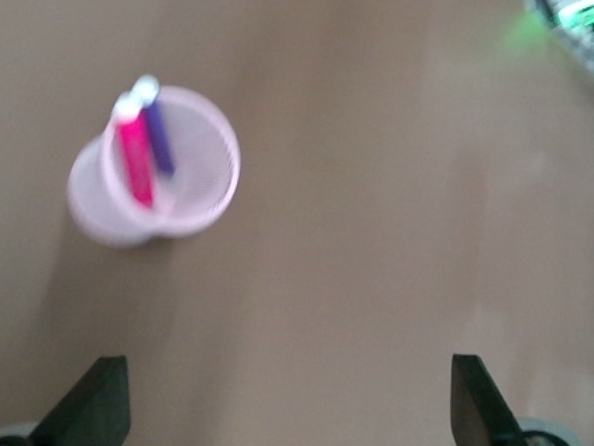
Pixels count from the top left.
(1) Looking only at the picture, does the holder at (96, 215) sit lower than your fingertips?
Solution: no
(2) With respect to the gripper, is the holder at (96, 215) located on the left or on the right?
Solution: left
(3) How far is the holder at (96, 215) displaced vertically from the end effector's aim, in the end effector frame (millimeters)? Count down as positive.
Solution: -5
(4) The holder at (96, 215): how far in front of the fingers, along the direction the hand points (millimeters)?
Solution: 218
